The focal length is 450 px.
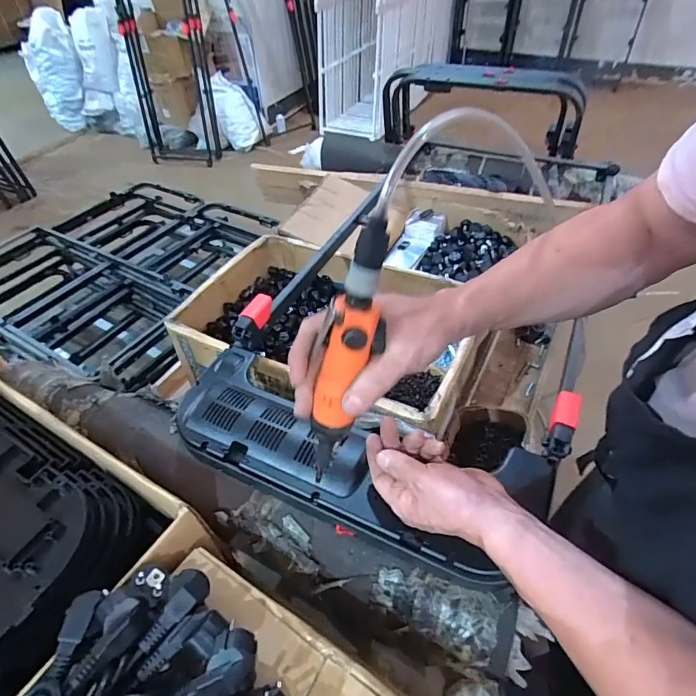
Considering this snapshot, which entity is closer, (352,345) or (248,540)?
(352,345)

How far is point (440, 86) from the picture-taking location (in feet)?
3.707

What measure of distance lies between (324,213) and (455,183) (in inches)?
13.37

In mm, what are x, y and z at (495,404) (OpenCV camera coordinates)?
(304, 118, 928)

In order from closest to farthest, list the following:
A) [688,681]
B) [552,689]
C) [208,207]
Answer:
[688,681]
[552,689]
[208,207]

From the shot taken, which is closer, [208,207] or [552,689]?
[552,689]

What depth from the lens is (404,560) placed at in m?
0.500

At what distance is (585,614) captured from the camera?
0.349m

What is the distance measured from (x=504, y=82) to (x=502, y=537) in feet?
3.484

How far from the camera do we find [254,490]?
563 mm

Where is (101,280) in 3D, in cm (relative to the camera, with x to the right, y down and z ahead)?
(-104.6, -28.8, 190.8)

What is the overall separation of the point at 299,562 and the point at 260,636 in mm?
103

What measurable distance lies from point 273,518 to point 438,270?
0.672 meters

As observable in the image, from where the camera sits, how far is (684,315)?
322 millimetres

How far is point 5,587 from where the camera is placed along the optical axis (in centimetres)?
42.2

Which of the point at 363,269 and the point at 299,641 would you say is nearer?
the point at 363,269

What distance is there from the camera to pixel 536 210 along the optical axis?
1090 mm

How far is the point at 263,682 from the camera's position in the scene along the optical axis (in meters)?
0.390

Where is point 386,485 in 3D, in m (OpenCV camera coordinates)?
(0.041, 0.147, 0.482)

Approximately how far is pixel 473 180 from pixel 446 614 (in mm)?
974

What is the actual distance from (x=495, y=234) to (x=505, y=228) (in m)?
0.027

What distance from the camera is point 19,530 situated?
1.449ft

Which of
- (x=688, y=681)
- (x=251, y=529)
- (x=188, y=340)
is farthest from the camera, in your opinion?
(x=188, y=340)
